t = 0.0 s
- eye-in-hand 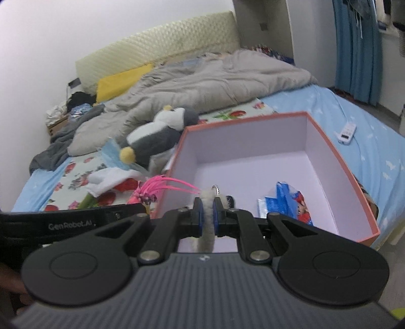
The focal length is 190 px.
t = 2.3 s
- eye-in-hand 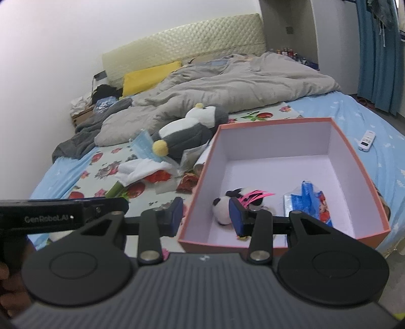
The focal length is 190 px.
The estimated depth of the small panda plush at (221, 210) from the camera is 0.34 m.
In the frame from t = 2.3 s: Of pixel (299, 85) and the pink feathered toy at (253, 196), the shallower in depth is the pink feathered toy at (253, 196).
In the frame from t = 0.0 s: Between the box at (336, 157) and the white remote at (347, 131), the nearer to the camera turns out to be the box.
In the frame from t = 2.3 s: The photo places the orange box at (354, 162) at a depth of 0.28 m.
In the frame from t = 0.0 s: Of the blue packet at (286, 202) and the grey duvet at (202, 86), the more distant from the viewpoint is the grey duvet.
